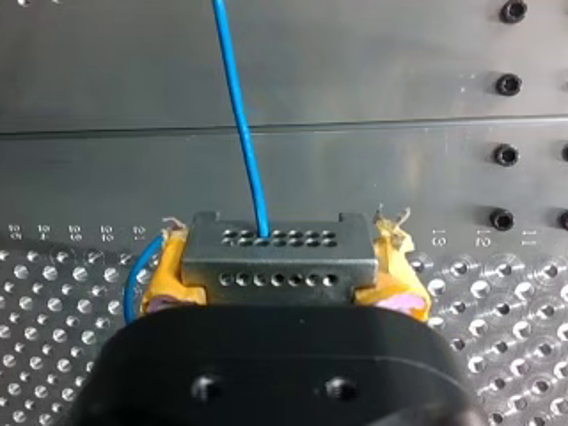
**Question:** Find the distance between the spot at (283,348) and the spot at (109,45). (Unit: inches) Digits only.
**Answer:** 10.4

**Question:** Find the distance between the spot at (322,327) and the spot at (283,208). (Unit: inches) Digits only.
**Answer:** 8.3

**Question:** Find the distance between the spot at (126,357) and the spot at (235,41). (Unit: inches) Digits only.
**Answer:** 9.1

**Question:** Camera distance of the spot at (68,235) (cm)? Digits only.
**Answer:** 33.1

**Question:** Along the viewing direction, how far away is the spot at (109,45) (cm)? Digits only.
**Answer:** 29.9

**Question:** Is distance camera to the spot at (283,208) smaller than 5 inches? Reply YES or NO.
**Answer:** NO

